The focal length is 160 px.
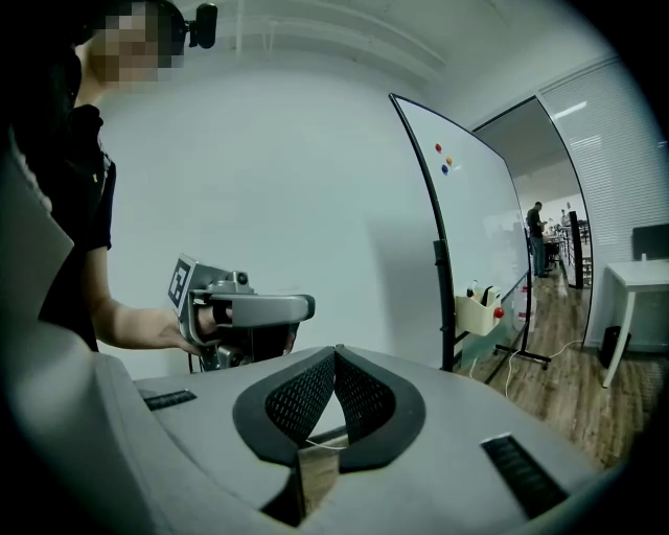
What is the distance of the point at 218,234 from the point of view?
0.615m

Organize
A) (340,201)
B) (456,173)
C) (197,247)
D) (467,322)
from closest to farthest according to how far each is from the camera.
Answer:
(467,322), (456,173), (197,247), (340,201)

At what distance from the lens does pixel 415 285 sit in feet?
3.075

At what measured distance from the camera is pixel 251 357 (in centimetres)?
15.2

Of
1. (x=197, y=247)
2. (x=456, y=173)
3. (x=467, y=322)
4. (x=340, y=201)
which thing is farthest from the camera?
(x=340, y=201)

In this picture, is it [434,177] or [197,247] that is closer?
[434,177]

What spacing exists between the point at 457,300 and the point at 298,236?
665 mm

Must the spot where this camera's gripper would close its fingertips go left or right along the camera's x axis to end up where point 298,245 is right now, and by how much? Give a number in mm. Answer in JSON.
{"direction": "left", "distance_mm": 167}

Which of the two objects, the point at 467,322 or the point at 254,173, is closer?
the point at 467,322

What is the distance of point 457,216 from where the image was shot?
41.0 centimetres

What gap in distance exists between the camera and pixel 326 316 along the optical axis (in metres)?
0.757

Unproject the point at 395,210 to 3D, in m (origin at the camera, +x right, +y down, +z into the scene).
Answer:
(0.377, -0.346, 0.923)

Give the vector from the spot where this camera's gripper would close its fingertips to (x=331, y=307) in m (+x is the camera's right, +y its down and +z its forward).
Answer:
(-0.010, 0.155, 0.659)

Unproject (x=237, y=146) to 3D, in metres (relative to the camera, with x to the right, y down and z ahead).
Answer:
(-0.513, -0.627, 0.635)

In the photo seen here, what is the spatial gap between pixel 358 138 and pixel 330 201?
54.5cm

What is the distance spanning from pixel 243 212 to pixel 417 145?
2.408 feet

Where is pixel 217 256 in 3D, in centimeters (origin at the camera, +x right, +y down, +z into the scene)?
(-52.6, -4.2, 61.3)

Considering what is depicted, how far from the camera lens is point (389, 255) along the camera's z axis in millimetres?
885

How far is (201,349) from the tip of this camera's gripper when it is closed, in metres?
0.158

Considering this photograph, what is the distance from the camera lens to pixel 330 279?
0.769 metres

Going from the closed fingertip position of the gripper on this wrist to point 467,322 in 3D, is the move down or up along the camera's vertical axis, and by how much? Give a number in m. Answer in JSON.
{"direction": "down", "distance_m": 0.096}

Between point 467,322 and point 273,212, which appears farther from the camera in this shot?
point 273,212

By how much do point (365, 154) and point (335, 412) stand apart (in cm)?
149.7

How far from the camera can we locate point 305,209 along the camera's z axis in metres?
0.744

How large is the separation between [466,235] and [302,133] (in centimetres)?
97.0

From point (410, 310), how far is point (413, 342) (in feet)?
0.741

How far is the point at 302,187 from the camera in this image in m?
0.742
